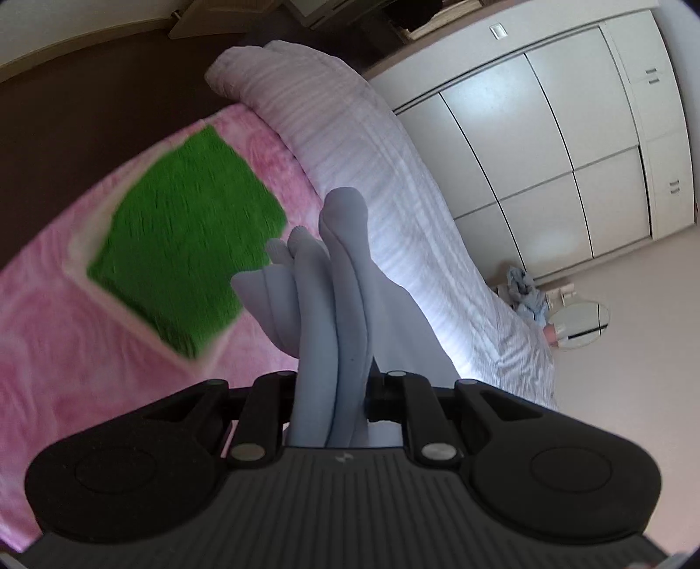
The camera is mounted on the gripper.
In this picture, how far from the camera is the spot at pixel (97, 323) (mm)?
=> 289 mm
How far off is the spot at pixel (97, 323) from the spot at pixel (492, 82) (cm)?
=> 207.1 cm
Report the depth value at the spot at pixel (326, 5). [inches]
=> 83.2 in
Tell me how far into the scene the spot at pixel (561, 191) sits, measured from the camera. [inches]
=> 72.0 in
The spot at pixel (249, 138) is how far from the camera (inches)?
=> 23.1 in
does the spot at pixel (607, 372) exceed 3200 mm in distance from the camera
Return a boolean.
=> False
